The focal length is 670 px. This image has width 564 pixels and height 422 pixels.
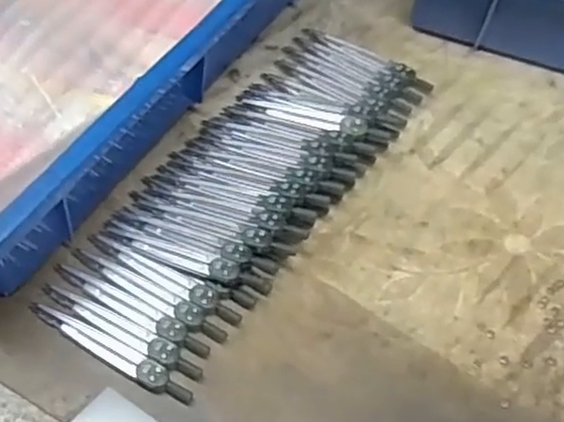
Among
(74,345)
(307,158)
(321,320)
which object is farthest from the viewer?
(307,158)

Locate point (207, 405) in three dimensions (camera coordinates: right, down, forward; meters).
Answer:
(-0.042, 0.107, 0.360)

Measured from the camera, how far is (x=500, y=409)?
38.4cm

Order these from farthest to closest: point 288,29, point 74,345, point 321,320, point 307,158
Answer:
1. point 288,29
2. point 307,158
3. point 321,320
4. point 74,345

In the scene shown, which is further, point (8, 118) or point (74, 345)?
point (8, 118)

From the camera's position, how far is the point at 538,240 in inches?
18.02

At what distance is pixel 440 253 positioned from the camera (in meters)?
0.44

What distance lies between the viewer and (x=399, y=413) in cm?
37.5

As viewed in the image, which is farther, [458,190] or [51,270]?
[458,190]

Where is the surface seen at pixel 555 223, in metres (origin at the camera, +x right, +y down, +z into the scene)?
(0.168, 0.010, 0.466)

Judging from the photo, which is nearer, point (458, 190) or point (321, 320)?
point (321, 320)

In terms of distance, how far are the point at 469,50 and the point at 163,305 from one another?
1.059 feet

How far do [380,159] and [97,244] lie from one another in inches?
8.09

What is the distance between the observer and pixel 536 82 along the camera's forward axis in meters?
0.54

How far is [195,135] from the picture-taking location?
48.0cm

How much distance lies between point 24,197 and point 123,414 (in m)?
0.13

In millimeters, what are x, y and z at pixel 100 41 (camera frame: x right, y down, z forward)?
(-141, -130, 505)

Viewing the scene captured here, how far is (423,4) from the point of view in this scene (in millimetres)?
549

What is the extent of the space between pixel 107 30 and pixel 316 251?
243 mm

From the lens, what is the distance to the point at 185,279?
400 mm

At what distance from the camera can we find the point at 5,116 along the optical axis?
0.44 m

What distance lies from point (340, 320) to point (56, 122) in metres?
0.24

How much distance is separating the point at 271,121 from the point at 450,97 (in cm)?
13.8
